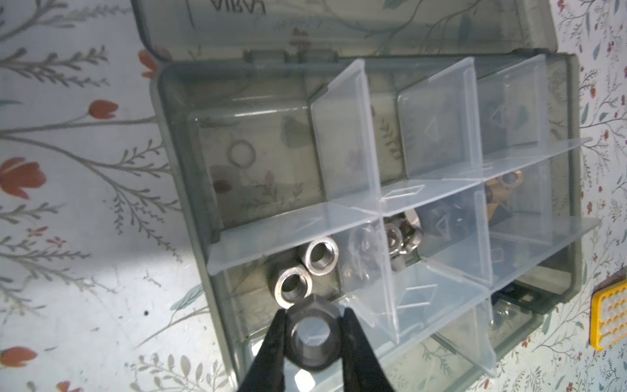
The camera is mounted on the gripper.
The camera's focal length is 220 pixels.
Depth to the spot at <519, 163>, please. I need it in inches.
6 inches.
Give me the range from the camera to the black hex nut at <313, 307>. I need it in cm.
9 centimeters.
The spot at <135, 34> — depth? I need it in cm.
11 centimeters.
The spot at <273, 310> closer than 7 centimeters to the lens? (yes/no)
No.
